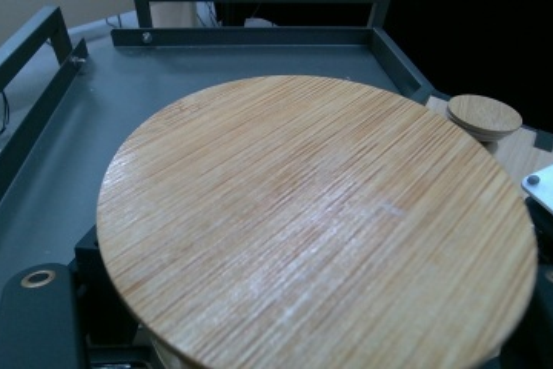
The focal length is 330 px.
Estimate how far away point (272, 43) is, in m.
0.34
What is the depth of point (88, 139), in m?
0.23
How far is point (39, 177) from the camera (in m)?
0.20
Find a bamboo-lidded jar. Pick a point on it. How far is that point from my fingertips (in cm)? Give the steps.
Where the fingertips would meet: at (272, 207), depth ~ 11.4 cm
Bamboo-lidded jar: at (318, 223), depth ~ 6.1 cm
Forward = object depth - fingertip depth = 6.1 - 11.4 = -5.3 cm
Right of the fingertips ~ 0.4 cm
Down from the fingertips ~ 0.0 cm
Straight-line distance = sqrt(forward**2 + right**2 + down**2) = sqrt((-5.3)**2 + 0.4**2 + 0.0**2) = 5.3 cm
